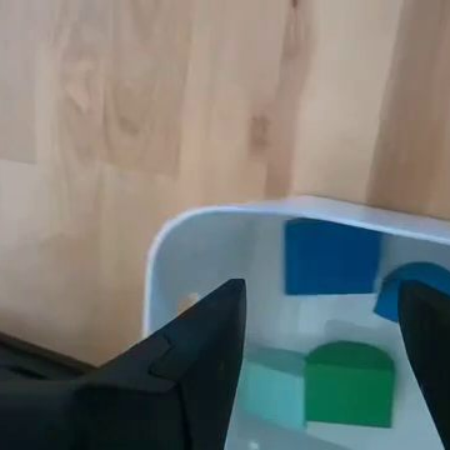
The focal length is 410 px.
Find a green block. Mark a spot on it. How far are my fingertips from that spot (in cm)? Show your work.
Where the fingertips would meet: pixel (318, 300), depth ≈ 11.0 cm
Green block: pixel (348, 366), depth ≈ 18.2 cm
Ahead = object depth − fingertip depth = 18.2 − 11.0 = 7.2 cm
Right of the fingertips ≈ 2.0 cm
Down from the fingertips ≈ 4.3 cm
Straight-line distance = √(ahead² + right² + down²) = √(7.2² + 2.0² + 4.3²) = 8.6 cm
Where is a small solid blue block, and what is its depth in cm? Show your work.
Position in the image: (331, 261)
Opposite edges: (285, 256), (379, 256)
Size in pixels = 379 − 285 = 94 px
Actual size ≈ 3.9 cm
Depth = focal length × actual size ÷ size in pixels = 410 × 3.9 ÷ 94 = 17.0 cm
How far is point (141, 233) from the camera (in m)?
0.22
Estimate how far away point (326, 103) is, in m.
0.18
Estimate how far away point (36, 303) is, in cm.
25.7
